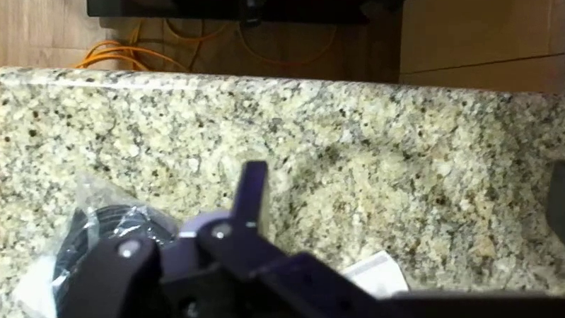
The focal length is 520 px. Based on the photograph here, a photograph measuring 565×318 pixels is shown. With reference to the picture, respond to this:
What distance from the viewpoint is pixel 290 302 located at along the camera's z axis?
0.287 feet

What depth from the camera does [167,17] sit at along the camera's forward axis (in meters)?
1.288

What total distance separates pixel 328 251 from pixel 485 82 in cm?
42.0

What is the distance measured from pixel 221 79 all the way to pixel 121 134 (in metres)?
0.106

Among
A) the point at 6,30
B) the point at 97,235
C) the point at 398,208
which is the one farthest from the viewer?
the point at 6,30

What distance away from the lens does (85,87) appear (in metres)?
0.493

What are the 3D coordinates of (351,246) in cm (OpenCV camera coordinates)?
(6.9, 8.7, 51.8)

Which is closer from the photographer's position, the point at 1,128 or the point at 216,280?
the point at 216,280

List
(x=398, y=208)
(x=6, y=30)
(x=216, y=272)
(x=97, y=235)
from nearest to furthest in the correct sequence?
1. (x=216, y=272)
2. (x=97, y=235)
3. (x=398, y=208)
4. (x=6, y=30)

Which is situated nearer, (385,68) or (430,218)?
(430,218)

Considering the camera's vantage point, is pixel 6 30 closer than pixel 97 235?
No

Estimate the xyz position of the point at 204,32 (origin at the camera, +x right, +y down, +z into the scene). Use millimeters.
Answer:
(-212, -346, 1411)

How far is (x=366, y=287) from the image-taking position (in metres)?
0.511

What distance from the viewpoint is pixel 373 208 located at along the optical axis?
1.693 feet

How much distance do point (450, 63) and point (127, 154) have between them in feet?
2.223

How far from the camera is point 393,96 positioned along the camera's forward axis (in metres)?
0.508

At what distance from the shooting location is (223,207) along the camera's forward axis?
1.668ft

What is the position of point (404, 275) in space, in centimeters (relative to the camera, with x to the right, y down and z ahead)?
(12.4, 11.7, 52.4)

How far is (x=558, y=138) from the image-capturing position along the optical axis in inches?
20.51

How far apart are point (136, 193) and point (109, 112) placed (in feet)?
0.262

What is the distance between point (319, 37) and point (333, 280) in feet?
4.549

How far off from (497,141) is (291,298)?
1.585ft

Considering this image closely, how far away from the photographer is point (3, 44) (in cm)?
138.2
